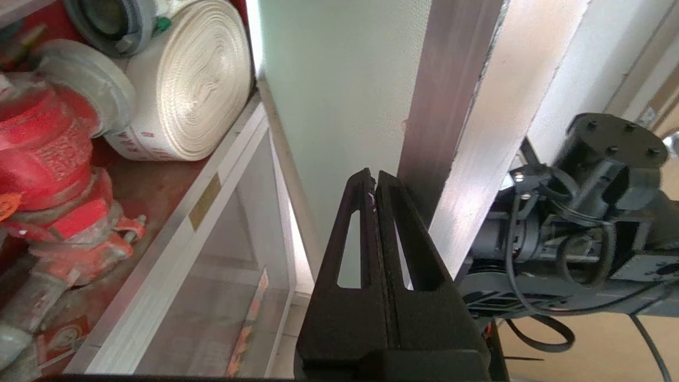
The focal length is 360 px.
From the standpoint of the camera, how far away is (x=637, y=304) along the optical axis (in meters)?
0.327

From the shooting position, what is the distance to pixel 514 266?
0.964 ft

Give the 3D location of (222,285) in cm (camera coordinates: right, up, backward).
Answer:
(-21.1, -17.0, -63.7)

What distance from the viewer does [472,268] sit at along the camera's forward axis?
0.304 meters

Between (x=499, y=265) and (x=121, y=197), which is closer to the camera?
(x=499, y=265)

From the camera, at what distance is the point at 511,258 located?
0.284m

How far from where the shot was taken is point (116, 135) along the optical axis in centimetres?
48.7

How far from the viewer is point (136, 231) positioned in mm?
436

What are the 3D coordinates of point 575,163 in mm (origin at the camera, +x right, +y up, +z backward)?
(167, 19, -250)

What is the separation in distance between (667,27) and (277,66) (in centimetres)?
64.8

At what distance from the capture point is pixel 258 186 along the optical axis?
765 millimetres

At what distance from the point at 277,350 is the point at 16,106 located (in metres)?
0.983

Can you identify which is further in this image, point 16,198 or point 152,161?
point 152,161

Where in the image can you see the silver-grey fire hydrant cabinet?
[450,122]

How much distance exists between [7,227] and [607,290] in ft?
1.839

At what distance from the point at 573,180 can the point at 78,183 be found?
0.432 meters

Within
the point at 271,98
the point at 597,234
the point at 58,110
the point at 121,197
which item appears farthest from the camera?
the point at 271,98

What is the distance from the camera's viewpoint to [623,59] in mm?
641
